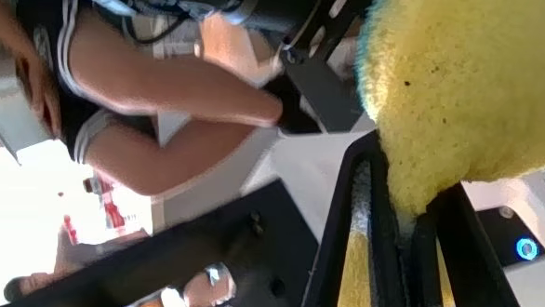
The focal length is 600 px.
**distance from the surface at (383,261) to the surface at (19,99) (millimeters)? Just the number.**
1350

**For this photo, is the surface at (383,261) or the surface at (72,105) closer to the camera?**
surface at (383,261)

**From this vantage point, how far off is the surface at (292,168) (millimeters)? Just the number.**
280

**Out of the surface at (136,33) and the surface at (417,203), which one is the farther away?**
surface at (136,33)

